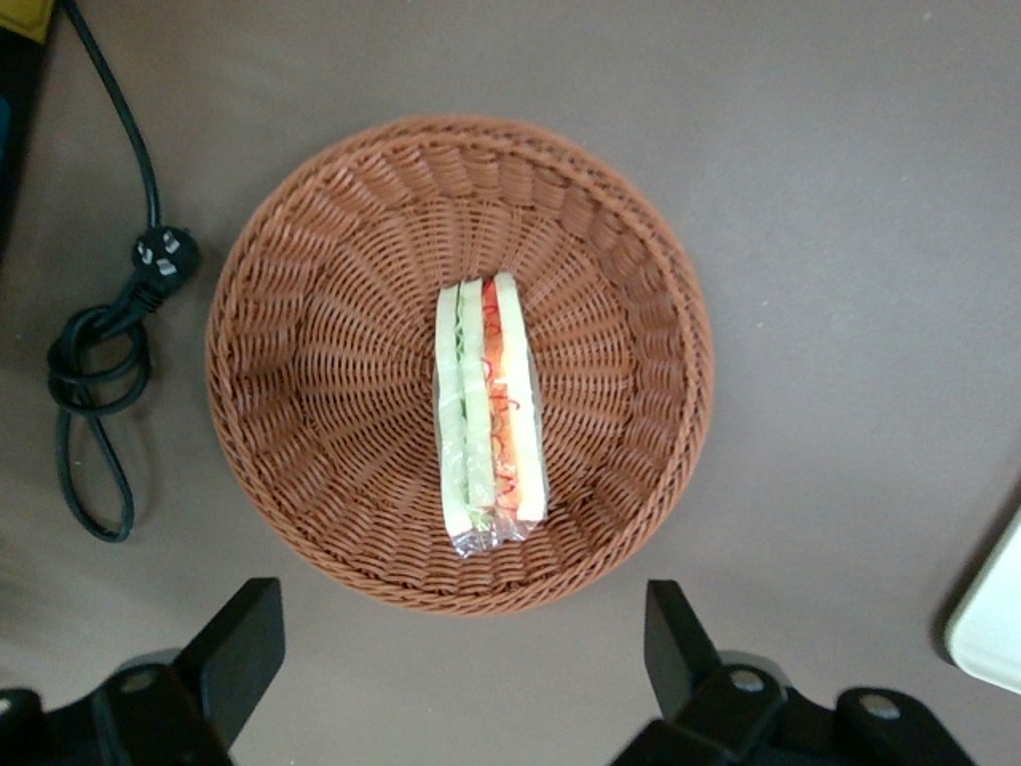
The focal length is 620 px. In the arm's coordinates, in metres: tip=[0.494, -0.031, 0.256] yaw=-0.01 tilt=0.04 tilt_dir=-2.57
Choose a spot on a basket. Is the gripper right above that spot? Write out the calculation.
Basket: pixel (420, 206)
Going straight down, the gripper lands at: (499, 438)
Error right in the picture ≈ -0.051 m
Error up in the picture ≈ 0.122 m
Picture right, in the arm's axes = (cos(yaw), sin(yaw)) = (cos(-0.01), sin(-0.01)) = (1.000, -0.010)
Picture up, in the arm's axes = (-sin(yaw), cos(yaw)) = (0.010, 1.000)
Move = error right · picture right + error up · picture up = -0.051 · (1.000, -0.010) + 0.122 · (0.010, 1.000) = (-0.050, 0.123) m
Target = tip + move = (0.494, -0.031) + (-0.050, 0.123) = (0.444, 0.092) m
Distance to move = √((-0.050)² + 0.123²) = 0.133 m
Lined up (within 0.02 m)? 0.133 ≥ 0.02, so no
